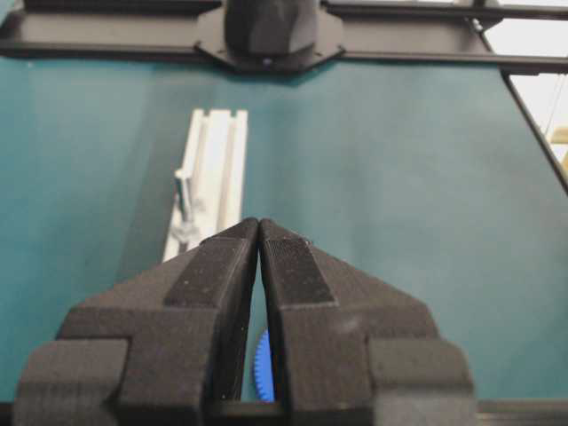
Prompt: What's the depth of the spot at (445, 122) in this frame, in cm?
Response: 61.5 cm

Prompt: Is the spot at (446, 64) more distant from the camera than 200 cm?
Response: No

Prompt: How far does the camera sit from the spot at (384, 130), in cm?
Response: 59.7 cm

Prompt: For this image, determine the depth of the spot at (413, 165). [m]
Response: 0.553 m

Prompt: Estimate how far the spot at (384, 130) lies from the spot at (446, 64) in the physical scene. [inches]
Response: 6.7 in

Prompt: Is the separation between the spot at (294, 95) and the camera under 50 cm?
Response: No

